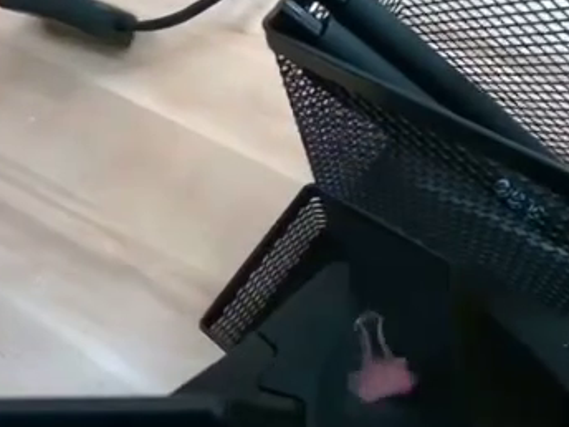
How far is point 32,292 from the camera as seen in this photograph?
211mm

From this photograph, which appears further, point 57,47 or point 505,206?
point 57,47

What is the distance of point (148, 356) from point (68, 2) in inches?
6.46

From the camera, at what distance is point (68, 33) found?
0.28m

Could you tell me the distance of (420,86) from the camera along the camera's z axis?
0.12 metres

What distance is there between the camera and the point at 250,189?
21.3 centimetres

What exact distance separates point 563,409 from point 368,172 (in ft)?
0.27

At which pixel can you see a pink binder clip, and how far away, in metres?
(379, 358), 0.166 metres

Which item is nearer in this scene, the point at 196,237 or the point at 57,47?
the point at 196,237

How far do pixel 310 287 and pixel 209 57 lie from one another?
0.18 meters

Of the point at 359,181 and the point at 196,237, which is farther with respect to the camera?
the point at 196,237

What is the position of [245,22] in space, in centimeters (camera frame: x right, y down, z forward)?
(-1.8, -9.2, 25.9)

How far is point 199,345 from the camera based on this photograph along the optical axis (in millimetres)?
188

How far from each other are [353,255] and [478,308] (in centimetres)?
8.6

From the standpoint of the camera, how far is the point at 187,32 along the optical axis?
262 mm

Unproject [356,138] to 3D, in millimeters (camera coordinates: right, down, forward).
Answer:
(17, -17, 122)

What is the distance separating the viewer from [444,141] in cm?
9.9

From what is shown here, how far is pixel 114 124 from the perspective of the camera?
0.24 metres
